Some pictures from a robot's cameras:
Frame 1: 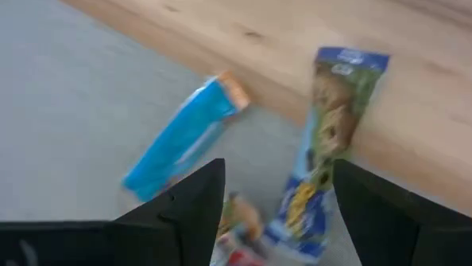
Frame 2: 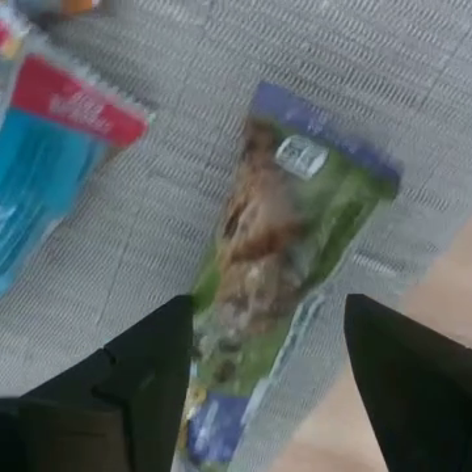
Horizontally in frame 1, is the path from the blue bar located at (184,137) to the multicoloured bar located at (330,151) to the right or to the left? Right.
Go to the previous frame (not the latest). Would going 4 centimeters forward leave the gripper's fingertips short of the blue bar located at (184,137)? Yes.
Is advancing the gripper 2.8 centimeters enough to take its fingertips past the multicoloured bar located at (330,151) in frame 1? No.
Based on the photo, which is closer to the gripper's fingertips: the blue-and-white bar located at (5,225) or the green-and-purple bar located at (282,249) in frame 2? The green-and-purple bar.
